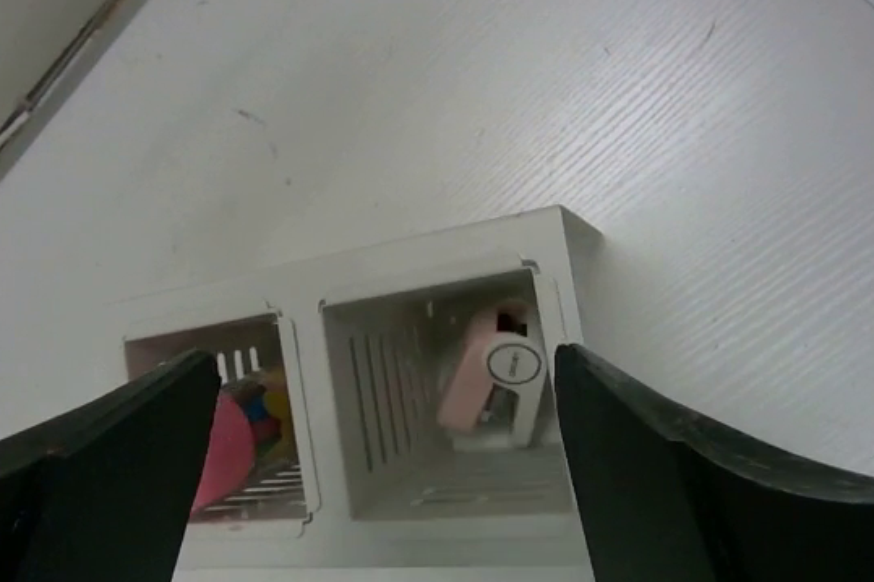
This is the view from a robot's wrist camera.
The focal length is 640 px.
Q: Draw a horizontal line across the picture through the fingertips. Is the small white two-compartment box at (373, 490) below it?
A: yes
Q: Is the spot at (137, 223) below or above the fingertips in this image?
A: above
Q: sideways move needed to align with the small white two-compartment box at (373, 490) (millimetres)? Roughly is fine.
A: 7 millimetres left
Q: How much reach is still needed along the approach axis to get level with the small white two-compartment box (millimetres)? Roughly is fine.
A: ~9 millimetres
